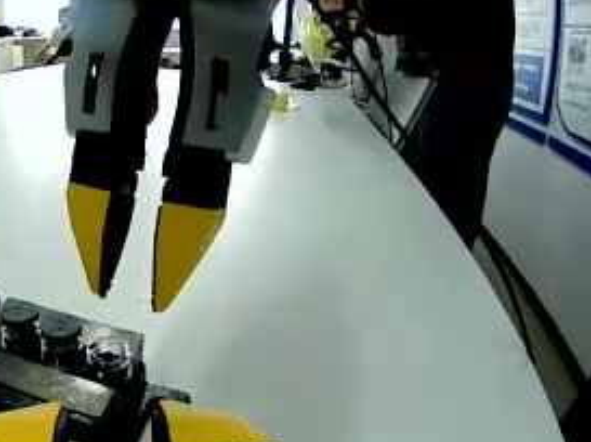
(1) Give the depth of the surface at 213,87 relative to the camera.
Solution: around 16.5 centimeters
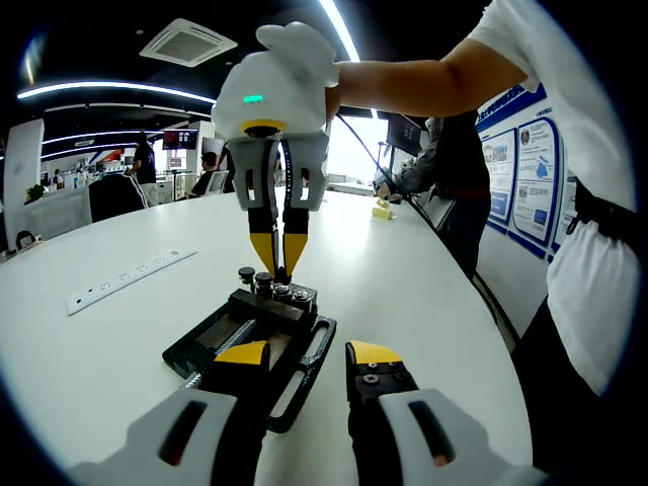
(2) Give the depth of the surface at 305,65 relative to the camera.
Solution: around 8.6 centimeters
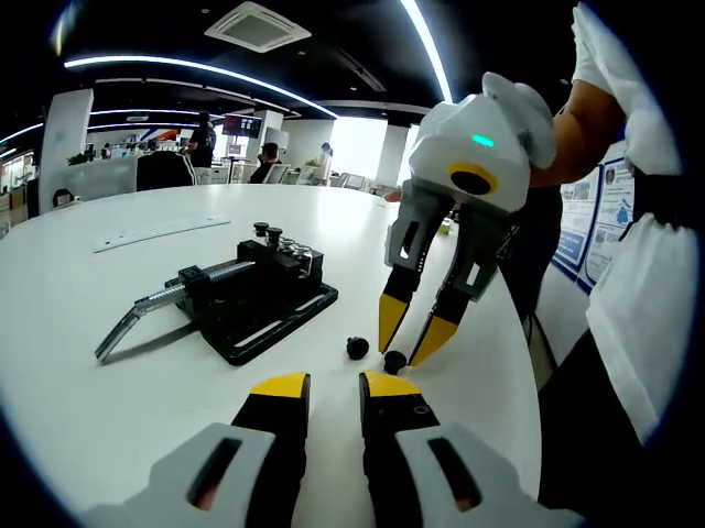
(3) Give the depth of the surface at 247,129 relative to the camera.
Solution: around 284.5 centimeters
